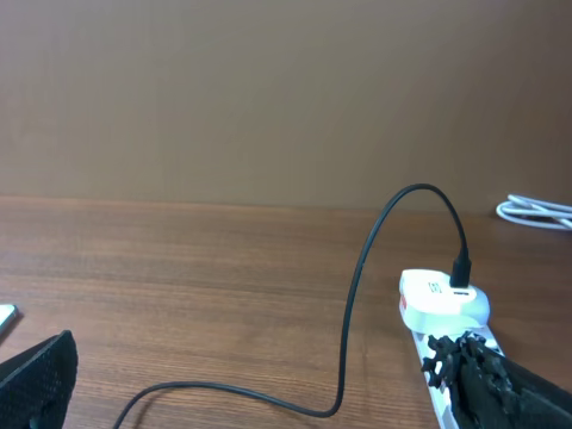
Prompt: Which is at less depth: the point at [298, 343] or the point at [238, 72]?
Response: the point at [298, 343]

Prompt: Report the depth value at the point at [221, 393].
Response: 0.302 meters

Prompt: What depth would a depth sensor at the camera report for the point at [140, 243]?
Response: 0.512 meters

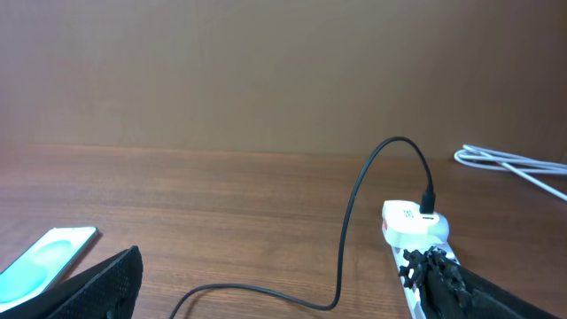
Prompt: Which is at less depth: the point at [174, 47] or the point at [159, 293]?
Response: the point at [159, 293]

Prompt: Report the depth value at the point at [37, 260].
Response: 0.336 meters

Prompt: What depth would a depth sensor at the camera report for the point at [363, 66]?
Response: 0.546 meters

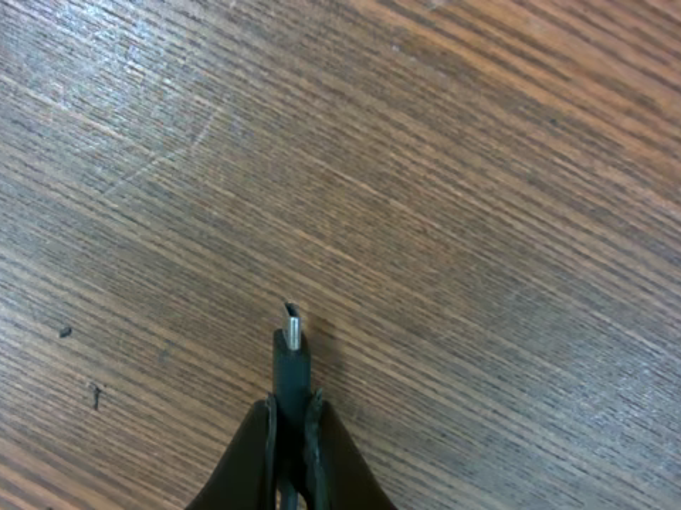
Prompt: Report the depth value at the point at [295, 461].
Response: 0.093 meters

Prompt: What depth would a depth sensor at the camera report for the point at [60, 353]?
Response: 0.099 meters

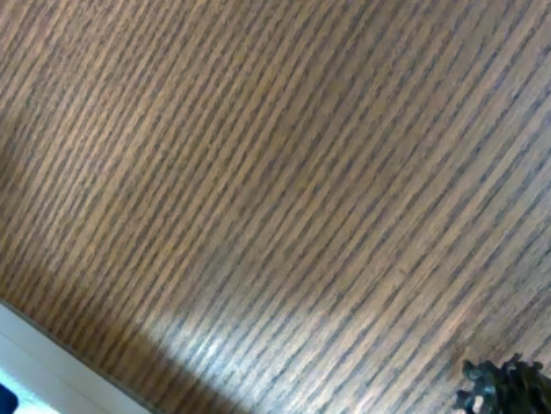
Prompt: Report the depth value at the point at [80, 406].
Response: 0.103 meters

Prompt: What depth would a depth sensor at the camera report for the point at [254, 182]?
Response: 0.106 meters

